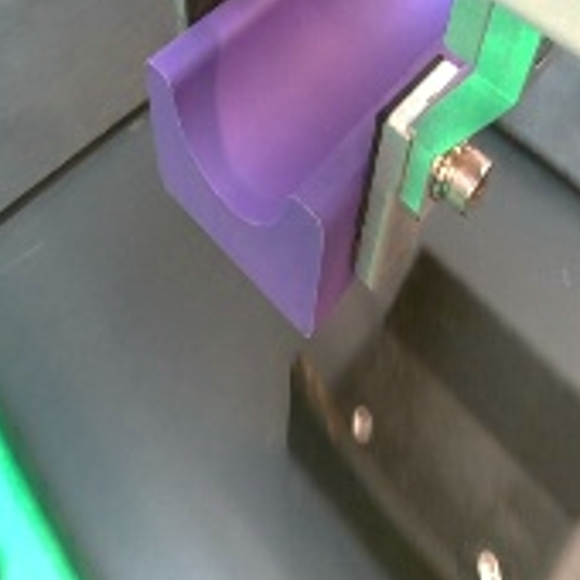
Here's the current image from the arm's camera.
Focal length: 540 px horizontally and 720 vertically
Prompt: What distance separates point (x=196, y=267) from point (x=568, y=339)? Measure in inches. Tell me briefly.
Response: Looks like 8.6 in.

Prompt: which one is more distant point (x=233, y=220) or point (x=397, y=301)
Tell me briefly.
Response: The more distant is point (x=397, y=301).

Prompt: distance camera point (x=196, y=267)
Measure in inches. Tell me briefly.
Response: Its depth is about 12.8 in.

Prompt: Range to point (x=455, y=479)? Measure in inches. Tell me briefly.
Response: About 10.7 in.

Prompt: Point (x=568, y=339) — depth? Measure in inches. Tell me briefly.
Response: Estimated at 12.3 in.

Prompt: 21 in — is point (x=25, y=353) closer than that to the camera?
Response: yes

